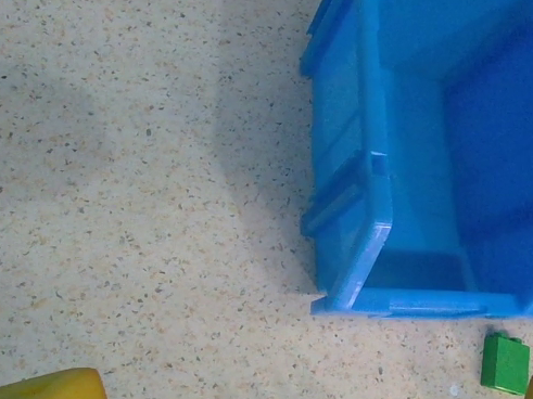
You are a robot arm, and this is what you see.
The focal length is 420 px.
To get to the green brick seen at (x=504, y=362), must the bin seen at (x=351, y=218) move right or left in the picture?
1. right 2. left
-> 1
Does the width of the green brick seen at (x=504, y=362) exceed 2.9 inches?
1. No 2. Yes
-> 1
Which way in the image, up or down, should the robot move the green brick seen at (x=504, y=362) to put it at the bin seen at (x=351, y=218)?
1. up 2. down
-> 1
